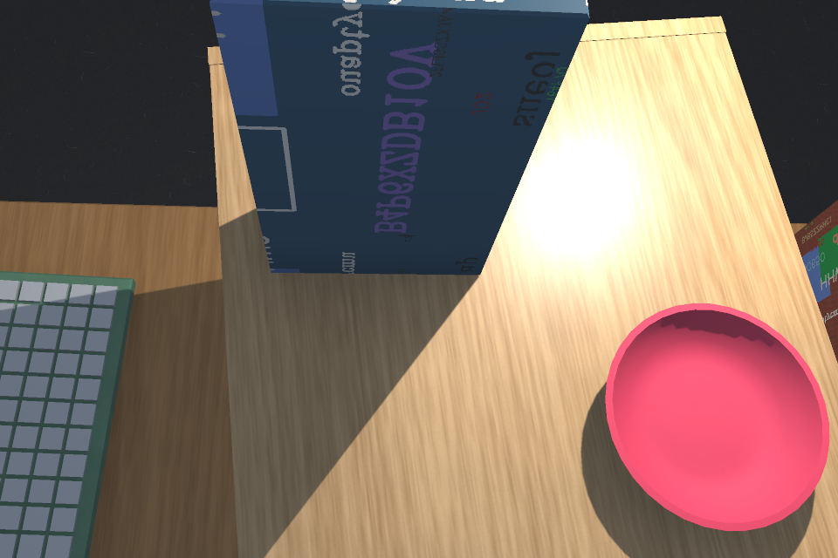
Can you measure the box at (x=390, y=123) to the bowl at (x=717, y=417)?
roughly 0.201 meters
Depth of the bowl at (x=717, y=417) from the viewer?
roughly 0.343 meters
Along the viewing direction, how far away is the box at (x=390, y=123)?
roughly 0.243 meters
